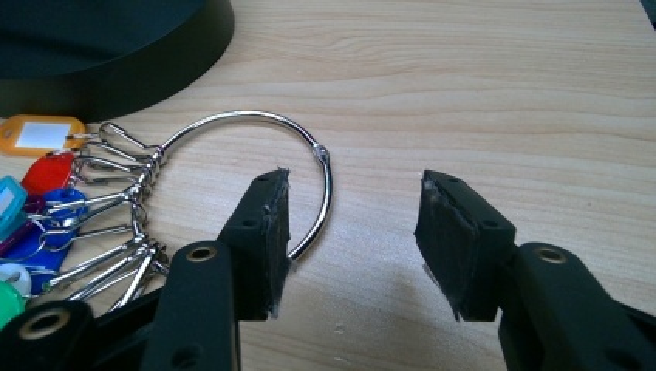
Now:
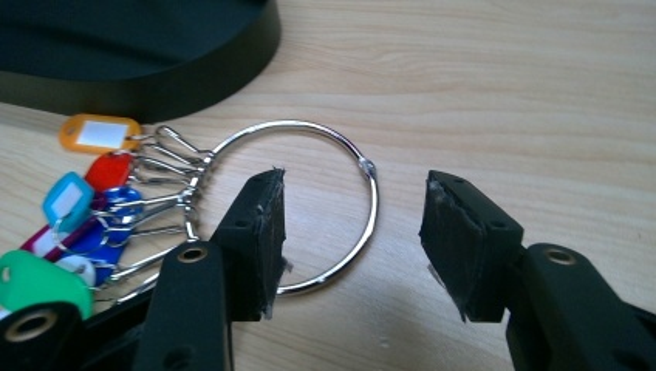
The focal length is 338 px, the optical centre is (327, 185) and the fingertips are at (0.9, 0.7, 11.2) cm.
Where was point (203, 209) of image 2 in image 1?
[152, 206]
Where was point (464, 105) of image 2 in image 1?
[419, 87]
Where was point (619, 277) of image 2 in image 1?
[571, 245]
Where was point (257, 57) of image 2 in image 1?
[208, 49]
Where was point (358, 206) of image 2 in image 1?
[311, 193]
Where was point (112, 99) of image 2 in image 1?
[52, 98]
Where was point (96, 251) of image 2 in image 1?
[33, 256]
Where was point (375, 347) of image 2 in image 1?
[329, 334]
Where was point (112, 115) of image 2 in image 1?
[53, 114]
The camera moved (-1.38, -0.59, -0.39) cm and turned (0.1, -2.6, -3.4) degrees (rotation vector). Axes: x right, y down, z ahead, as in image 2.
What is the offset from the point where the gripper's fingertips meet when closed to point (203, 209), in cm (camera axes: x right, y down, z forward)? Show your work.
Same point in image 1: (152, 206)
Lens distortion: small
Corrected for the turn = (152, 206) rotated by (-0.1, 2.6, 3.4) degrees = (170, 196)
Shift in x = 170 - 203 = -33 px
Pixels from centre = 170 - 327 = -157 px
Depth = (focal length * move right - pixels from centre * move ahead) / shift = (338 * (-1.38) - (-157) * (-0.39)) / (-33) = (-466.44 - 61.23) / (-33) = -527.67 / (-33) = 16.0 cm
Right of the camera = (x - centre x) * depth / focal length = (203 - 327) * 16.0 / 338 = -5.9 cm
Down from the camera = (y - centre y) * depth / focal length = (209 - 185) * 16.0 / 338 = 1.1 cm
From the fingertips = (right, down, depth) - fingertips = (-5.9, 1.1, 16.0) - (0.9, 0.7, 11.2) = (-6.8, 0.4, 4.8) cm
Would closing now pinch that exact spot? no
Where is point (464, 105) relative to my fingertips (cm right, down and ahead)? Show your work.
Same point in image 1: (419, 87)
Lens distortion: small
Corrected for the turn = (419, 87) rotated by (-0.1, 2.6, 3.4) degrees = (441, 92)
Shift in x = 441 - 464 = -23 px
Pixels from centre = 441 - 327 = 114 px
Depth = (focal length * move right - pixels from centre * move ahead) / shift = (338 * (-1.38) - 114 * (-0.39)) / (-23) = (-466.44 - (-44.46)) / (-23) = -421.98 / (-23) = 18.3 cm
Right of the camera = (x - centre x) * depth / focal length = (464 - 327) * 18.3 / 338 = 7.4 cm
Down from the camera = (y - centre y) * depth / focal length = (105 - 185) * 18.3 / 338 = -4.3 cm
From the fingertips = (right, down, depth) - fingertips = (7.4, -4.3, 18.3) - (0.9, 0.7, 11.2) = (6.5, -5.0, 7.1) cm
Would closing now pinch that exact spot? no
